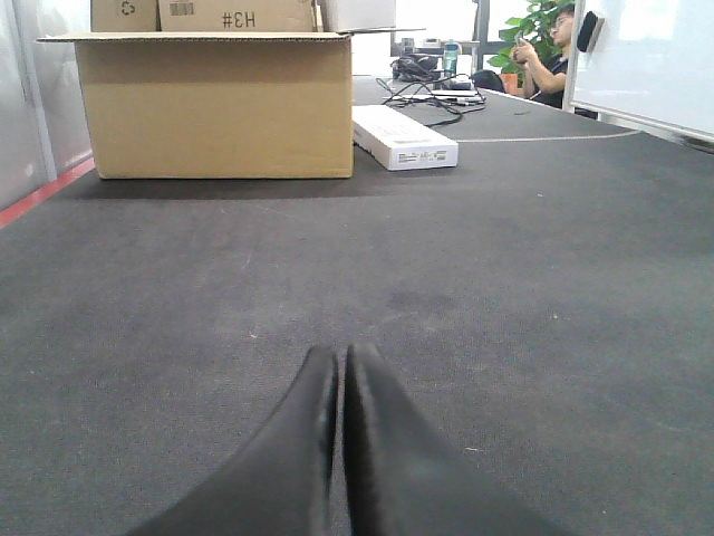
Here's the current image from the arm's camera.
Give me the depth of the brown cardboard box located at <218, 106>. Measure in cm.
92.4 centimetres
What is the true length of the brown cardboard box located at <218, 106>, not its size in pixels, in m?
0.442 metres
